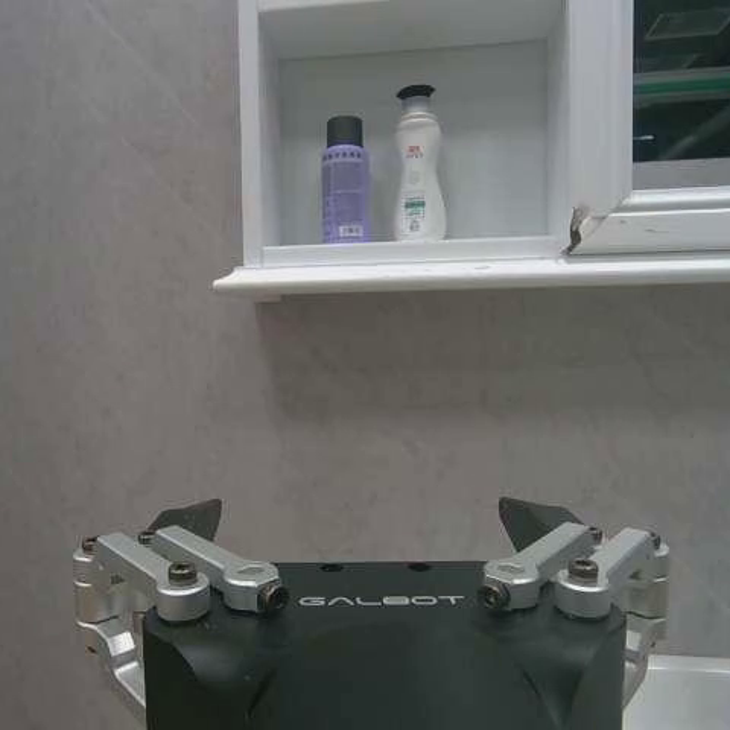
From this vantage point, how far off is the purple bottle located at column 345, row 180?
55.4cm
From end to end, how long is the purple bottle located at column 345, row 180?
12.1cm
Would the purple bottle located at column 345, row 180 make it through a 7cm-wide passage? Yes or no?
yes
